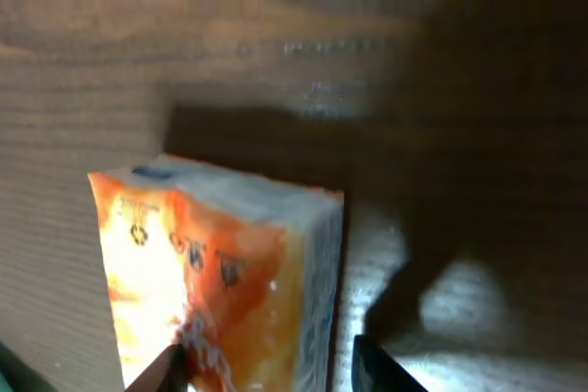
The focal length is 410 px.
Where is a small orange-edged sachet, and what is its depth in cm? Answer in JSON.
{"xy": [222, 237], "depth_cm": 7.3}
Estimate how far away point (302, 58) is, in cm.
7.9
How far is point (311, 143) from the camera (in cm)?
8.5
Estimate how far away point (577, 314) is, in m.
0.074
